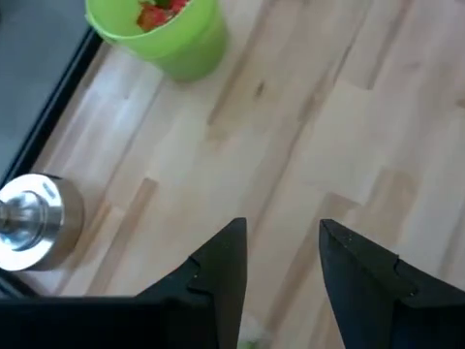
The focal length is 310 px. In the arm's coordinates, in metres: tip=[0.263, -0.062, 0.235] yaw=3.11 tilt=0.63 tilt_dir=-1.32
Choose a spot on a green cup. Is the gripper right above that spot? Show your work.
Green cup: at (182, 47)
Where the gripper would land: (311, 250)
Gap right in the image ≈ -0.127 m
Gap up in the image ≈ 0.214 m
Image right, in the arm's axes = (cos(yaw), sin(yaw)) = (cos(3.11), sin(3.11)) = (-1.000, 0.032)
Image up, in the arm's axes = (-sin(yaw), cos(yaw)) = (-0.032, -1.000)
Move = gap right × image right + gap up × image up = -0.127 × (-1.000, 0.032) + 0.214 × (-0.032, -1.000) = (0.120, -0.218) m
New position = tip + move = (0.263, -0.062) + (0.120, -0.218) = (0.383, -0.280) m
Distance to move = √(0.120² + (-0.218)²) = 0.249 m
Lined up (within 0.02 m)? 0.249 ≥ 0.02, so no
